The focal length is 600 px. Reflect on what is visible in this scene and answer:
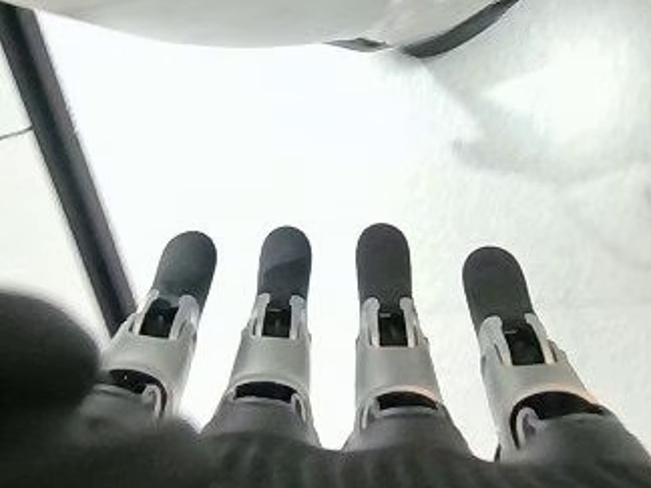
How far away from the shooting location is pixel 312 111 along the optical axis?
58.3 centimetres

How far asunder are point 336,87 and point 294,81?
0.045 metres

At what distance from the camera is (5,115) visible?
2.102 ft

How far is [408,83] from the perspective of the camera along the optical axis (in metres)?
0.527

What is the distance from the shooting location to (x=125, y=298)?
781 millimetres

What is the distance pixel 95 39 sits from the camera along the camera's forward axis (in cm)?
65.4

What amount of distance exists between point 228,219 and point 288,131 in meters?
0.138

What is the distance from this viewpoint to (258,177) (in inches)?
25.21

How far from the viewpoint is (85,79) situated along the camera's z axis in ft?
2.233

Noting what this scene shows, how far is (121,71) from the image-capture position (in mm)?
657

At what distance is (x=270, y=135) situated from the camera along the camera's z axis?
613mm

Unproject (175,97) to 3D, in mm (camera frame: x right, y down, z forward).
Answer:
(-163, -160, 643)

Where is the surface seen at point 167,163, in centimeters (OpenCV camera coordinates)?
(-18.4, -9.4, 68.4)

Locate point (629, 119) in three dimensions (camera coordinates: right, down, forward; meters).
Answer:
(0.219, -0.090, 0.452)
